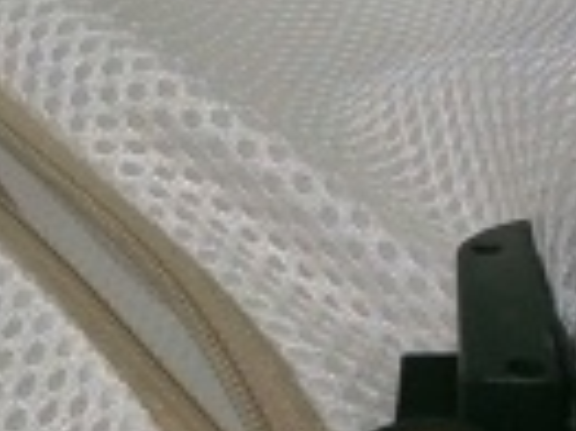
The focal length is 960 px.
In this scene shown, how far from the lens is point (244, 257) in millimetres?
133

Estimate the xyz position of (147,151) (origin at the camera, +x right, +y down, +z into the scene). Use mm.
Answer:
(-20, -9, 148)

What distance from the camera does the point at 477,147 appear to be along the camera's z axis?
5.76 inches

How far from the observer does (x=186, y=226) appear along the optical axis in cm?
13.9

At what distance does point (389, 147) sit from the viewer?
161 mm

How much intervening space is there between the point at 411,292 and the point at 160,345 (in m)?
0.036

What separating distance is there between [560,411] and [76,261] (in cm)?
8.9

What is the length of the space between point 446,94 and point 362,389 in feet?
0.222

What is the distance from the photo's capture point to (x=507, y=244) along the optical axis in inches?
4.07

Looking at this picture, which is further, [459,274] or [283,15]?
[283,15]

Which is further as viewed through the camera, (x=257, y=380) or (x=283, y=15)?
(x=283, y=15)

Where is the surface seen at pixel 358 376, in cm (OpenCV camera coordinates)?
(0.9, 1.9, 11.4)

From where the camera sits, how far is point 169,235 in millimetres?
140

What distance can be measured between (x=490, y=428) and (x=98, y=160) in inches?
3.55

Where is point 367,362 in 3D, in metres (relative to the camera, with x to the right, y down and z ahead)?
(0.010, 0.018, 0.115)

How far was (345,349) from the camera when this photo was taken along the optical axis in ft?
0.386

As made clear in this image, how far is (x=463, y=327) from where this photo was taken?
0.281 ft

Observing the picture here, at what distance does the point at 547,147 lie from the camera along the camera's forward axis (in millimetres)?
130

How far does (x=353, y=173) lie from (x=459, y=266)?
50 millimetres

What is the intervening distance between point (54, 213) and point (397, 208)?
0.054 m

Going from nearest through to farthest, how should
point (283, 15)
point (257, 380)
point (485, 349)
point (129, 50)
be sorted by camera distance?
point (485, 349)
point (257, 380)
point (129, 50)
point (283, 15)

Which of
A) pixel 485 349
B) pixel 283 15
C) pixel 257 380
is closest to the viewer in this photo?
pixel 485 349
